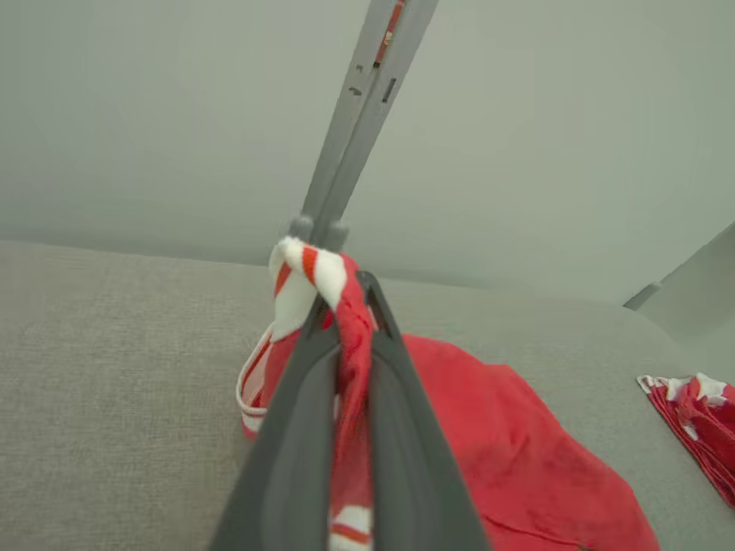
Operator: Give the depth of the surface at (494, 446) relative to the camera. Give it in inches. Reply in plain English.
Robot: The range from the camera to the surface at (494, 446) is 12.4in.
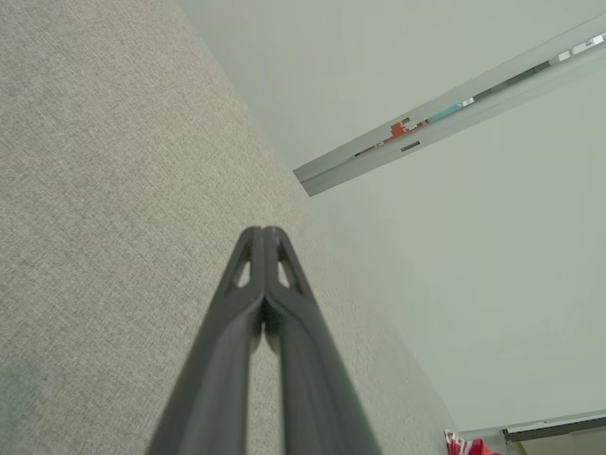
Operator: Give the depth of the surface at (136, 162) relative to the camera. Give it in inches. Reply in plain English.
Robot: The range from the camera to the surface at (136, 162) is 8.6in.
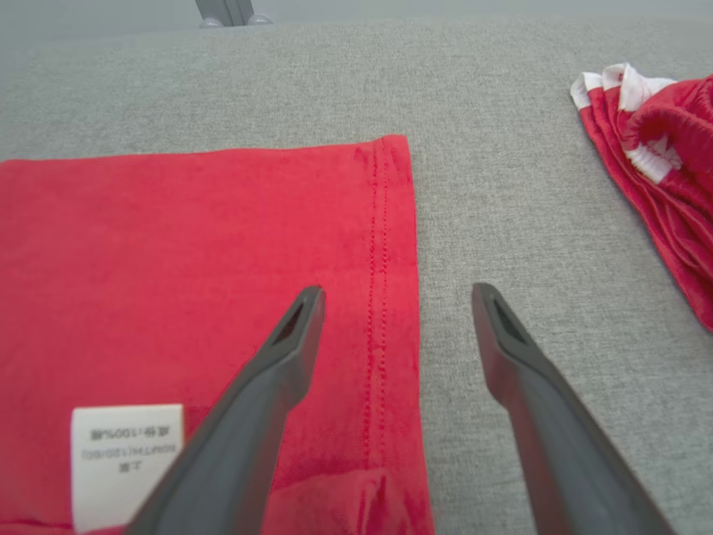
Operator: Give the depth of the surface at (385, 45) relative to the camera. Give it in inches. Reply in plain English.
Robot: The range from the camera to the surface at (385, 45) is 9.2in.
